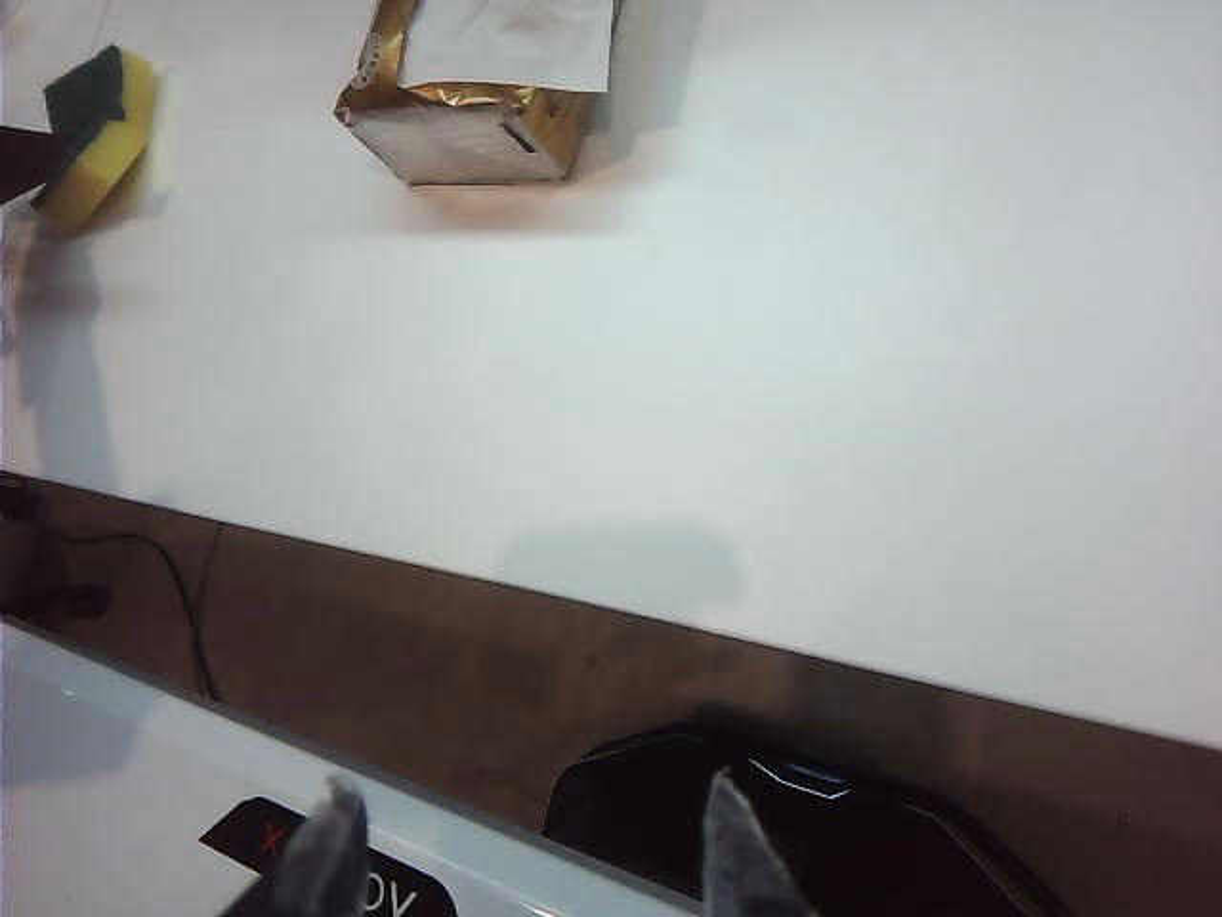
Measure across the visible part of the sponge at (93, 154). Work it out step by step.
Actual size ≈ 11.0 cm
Opposite edges: (87, 221), (104, 50)
Size in the image = sqrt((104 - 87)^2 + (221 - 50)^2) = 172 px
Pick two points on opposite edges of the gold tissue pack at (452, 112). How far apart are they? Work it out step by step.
Actual size ≈ 9.8 cm
Opposite edges: (360, 63), (568, 175)
Size in the image = sqrt((568 - 360)^2 + (175 - 63)^2) = 236 px
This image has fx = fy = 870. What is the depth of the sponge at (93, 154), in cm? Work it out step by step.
Depth = focal length * actual size / size in the image = 870 * 11.0 / 172 = 55.6 cm
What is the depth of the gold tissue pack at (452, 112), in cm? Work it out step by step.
Depth = focal length * actual size / size in the image = 870 * 9.8 / 236 = 36.1 cm
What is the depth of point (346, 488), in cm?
39.5
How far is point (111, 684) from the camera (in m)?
0.448
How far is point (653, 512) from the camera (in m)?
0.320
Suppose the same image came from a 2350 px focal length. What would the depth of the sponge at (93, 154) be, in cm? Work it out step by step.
Depth = focal length * actual size / size in the image = 2350 * 11.0 / 172 = 150.3 cm
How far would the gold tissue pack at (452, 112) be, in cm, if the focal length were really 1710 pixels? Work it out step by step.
Depth = focal length * actual size / size in the image = 1710 * 9.8 / 236 = 71.0 cm
